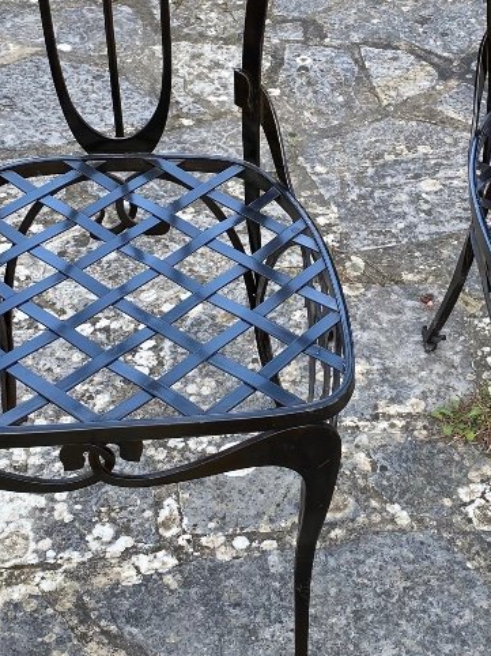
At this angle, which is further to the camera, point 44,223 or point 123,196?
point 44,223

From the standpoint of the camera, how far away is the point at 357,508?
1899 millimetres

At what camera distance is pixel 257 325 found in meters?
1.51

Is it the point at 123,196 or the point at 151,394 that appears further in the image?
the point at 123,196

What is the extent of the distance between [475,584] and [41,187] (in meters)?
0.83

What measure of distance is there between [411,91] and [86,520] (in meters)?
1.30

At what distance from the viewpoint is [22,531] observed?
1.90 m

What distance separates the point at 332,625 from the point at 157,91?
4.68ft

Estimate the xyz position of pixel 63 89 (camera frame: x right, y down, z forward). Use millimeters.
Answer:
(-271, -355, 1839)

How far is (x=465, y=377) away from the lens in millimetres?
2086

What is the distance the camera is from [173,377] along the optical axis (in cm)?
145

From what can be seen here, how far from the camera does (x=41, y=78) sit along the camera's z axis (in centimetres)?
279

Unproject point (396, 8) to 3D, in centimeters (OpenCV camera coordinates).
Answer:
(37, -79, 300)

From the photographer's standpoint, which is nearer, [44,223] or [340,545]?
[340,545]

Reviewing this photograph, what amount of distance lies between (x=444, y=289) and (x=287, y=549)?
2.10 feet

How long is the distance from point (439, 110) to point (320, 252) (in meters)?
1.18

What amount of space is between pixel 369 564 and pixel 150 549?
0.32 metres

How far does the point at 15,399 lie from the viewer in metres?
2.04

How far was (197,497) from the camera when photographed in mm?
1944

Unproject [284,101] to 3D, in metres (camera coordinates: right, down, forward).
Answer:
(0.09, -0.50, 2.70)

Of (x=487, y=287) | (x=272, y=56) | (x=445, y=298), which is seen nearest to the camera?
(x=487, y=287)

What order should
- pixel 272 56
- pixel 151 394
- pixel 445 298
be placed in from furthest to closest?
1. pixel 272 56
2. pixel 445 298
3. pixel 151 394

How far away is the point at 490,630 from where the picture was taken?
1.73 metres
